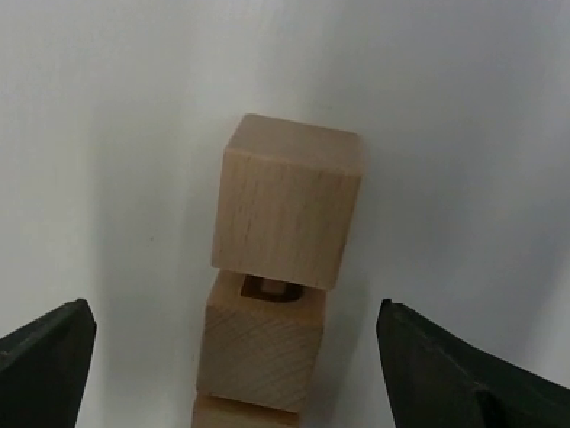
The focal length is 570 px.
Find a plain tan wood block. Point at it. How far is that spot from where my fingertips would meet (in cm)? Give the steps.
Where the fingertips would meet: pixel (232, 317), depth ≈ 14.9 cm
Plain tan wood block: pixel (260, 343), depth ≈ 14.3 cm
Ahead = object depth - fingertip depth = 14.3 - 14.9 = -0.6 cm
Right of the fingertips ≈ 0.7 cm
Down from the fingertips ≈ 0.6 cm
Straight-line distance = sqrt(ahead^2 + right^2 + down^2) = sqrt((-0.6)^2 + 0.7^2 + 0.6^2) = 1.1 cm
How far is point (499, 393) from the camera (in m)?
0.085
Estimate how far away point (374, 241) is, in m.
0.156
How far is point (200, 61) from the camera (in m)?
0.140
